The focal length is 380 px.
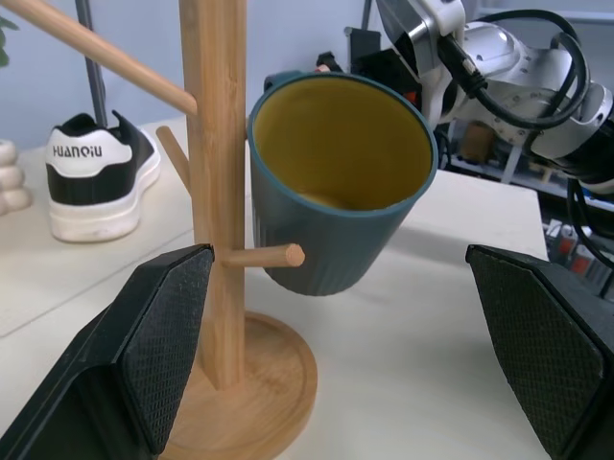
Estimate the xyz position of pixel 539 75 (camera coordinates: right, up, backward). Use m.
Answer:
(0.164, 0.110, -0.265)

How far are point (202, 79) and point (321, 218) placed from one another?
0.07 metres

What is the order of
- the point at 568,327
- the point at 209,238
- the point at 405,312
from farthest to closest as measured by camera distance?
the point at 405,312 > the point at 209,238 > the point at 568,327

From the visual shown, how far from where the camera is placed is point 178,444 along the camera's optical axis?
0.702 feet

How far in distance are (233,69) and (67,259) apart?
31.3 centimetres

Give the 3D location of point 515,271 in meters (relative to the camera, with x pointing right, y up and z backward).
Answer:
(0.045, -0.009, -0.081)

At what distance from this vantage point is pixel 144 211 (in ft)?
1.55

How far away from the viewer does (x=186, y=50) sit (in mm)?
151

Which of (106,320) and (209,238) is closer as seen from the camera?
(106,320)

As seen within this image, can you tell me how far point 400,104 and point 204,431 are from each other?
0.21 metres

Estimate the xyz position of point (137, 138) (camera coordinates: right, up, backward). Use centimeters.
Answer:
(-20.8, 11.4, -46.5)

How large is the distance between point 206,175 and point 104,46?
62mm

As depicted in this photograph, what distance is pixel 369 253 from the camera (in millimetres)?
190

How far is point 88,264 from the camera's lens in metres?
0.37

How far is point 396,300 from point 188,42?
0.28 metres

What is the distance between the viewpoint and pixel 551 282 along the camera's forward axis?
0.07m

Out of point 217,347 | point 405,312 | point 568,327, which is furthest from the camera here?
point 405,312

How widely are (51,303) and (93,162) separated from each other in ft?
0.47

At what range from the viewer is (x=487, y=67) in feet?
0.85

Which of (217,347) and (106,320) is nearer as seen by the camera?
(106,320)

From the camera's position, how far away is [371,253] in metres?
0.19

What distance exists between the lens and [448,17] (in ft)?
0.73

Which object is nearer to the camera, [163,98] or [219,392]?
[163,98]
